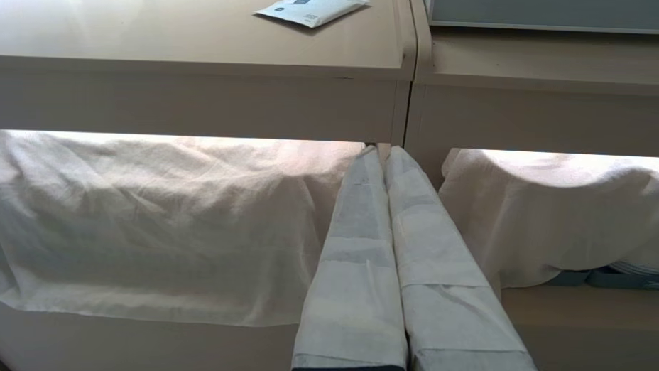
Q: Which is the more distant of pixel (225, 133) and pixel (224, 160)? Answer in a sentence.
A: From the camera's viewpoint, the farther of pixel (225, 133) and pixel (224, 160) is pixel (224, 160).
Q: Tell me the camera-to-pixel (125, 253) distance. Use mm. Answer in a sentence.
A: Measured from the camera, pixel (125, 253) is 857 millimeters away.
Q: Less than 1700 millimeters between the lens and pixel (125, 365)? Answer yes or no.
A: Yes.
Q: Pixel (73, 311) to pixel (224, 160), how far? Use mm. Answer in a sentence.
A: The real-world distance between pixel (73, 311) and pixel (224, 160) is approximately 390 millimeters.
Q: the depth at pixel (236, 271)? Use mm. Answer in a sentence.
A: The distance from the camera to pixel (236, 271) is 842 millimeters.
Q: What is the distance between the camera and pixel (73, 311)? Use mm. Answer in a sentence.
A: Pixel (73, 311) lies at roughly 852 millimeters from the camera.
